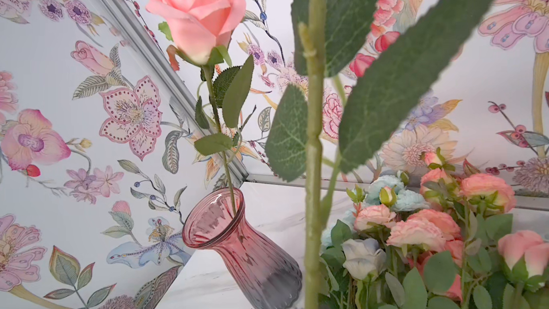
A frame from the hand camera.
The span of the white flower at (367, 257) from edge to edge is 5.4 cm.
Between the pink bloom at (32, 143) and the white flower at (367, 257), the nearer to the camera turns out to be the white flower.
